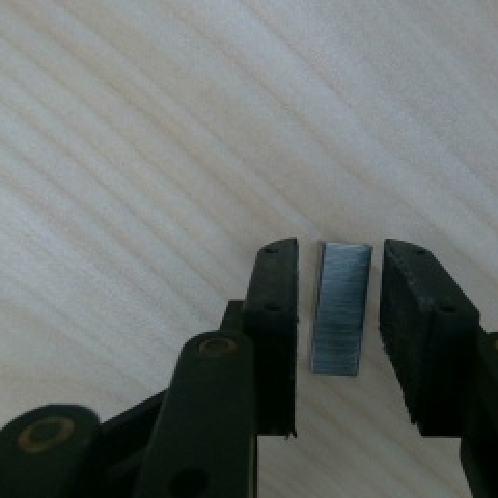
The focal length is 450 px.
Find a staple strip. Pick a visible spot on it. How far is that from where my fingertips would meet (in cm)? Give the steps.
Where the fingertips would meet: at (337, 275), depth: about 11.2 cm
Staple strip: at (341, 308), depth: about 9.8 cm
Forward = object depth - fingertip depth = 9.8 - 11.2 = -1.4 cm
Right of the fingertips: about 0.0 cm
Down from the fingertips: about 0.6 cm
Total distance = sqrt(forward^2 + right^2 + down^2) = sqrt((-1.4)^2 + 0.0^2 + 0.6^2) = 1.5 cm
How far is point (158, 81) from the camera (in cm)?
11.8
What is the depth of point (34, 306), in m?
0.122
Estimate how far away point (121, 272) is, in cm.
12.2
